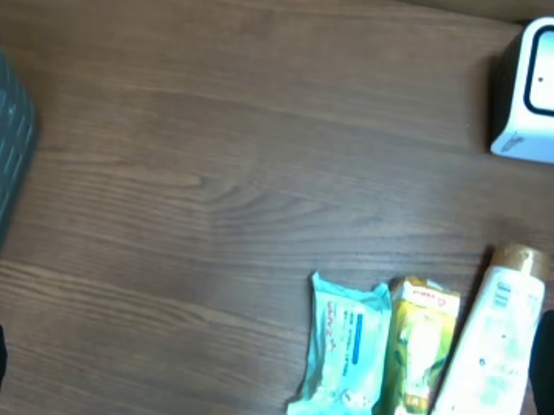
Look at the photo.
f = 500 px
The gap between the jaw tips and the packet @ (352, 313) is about 37.5 cm.
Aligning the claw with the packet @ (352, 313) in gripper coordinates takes 8.3 cm to the right and 24.5 cm down.
